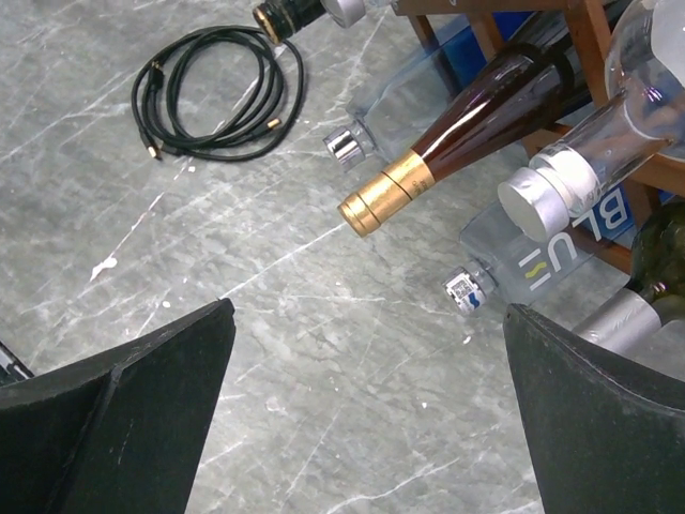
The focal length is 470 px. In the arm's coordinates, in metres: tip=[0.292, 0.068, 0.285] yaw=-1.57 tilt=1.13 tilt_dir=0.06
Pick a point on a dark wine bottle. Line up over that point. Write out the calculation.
Dark wine bottle: pixel (528, 88)
Going straight down, the gripper lands at: (415, 353)
Error right in the picture ~ 0.083 m
Error up in the picture ~ 0.158 m
Picture right, in the arm's axes = (cos(yaw), sin(yaw)) = (cos(-1.57), sin(-1.57)) = (0.001, -1.000)
Picture up, in the arm's axes = (-sin(yaw), cos(yaw)) = (1.000, 0.001)
Move = error right * picture right + error up * picture up = 0.083 * (0.001, -1.000) + 0.158 * (1.000, 0.001) = (0.158, -0.083) m
New position = tip + move = (0.292, 0.068) + (0.158, -0.083) = (0.450, -0.015) m
Distance to move = sqrt(0.158**2 + (-0.083)**2) = 0.178 m
Lined up before moving (within 0.02 m)? 0.178 >= 0.02, so no
